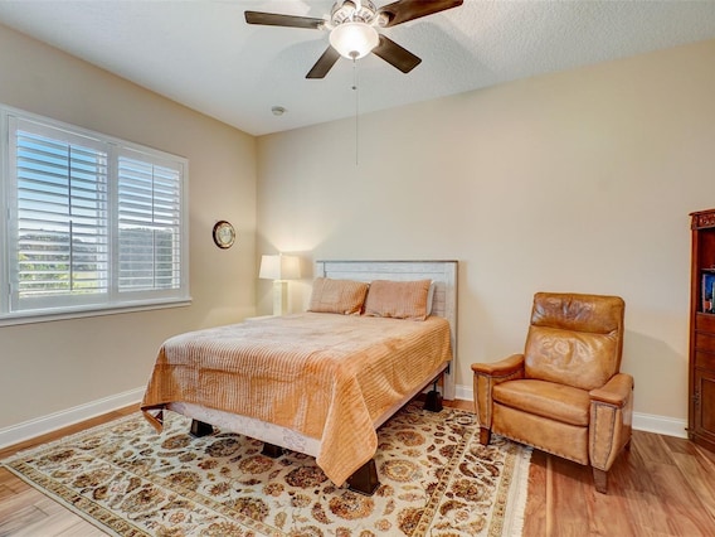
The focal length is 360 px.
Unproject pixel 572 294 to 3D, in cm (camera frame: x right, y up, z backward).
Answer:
(163, -20, -277)

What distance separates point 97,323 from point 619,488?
3.92 metres

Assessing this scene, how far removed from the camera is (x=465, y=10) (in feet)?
7.74

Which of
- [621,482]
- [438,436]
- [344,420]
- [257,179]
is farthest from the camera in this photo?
[257,179]

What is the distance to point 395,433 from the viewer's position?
107 inches

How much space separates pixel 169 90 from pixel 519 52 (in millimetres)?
3150

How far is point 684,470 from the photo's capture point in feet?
7.36

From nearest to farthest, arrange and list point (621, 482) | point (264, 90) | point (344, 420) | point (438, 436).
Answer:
point (344, 420)
point (621, 482)
point (438, 436)
point (264, 90)

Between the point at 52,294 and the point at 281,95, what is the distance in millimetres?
2636

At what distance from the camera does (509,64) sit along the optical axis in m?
3.03

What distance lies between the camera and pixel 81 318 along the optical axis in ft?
9.65

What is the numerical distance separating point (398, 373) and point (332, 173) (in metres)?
2.67

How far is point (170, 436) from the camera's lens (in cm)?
260

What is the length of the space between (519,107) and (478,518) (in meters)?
3.21

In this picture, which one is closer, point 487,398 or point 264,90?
point 487,398

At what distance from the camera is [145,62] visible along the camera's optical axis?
2960 mm

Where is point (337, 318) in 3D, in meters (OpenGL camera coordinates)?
(-0.18, -0.46, -3.35)

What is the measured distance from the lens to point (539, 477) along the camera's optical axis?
2163 mm

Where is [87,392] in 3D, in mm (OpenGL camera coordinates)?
(-2270, -1040, -2991)

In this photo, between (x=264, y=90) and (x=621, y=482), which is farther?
(x=264, y=90)

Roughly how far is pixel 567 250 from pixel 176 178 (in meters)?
3.85

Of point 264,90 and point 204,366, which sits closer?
point 204,366

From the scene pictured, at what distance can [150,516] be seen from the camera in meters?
1.79
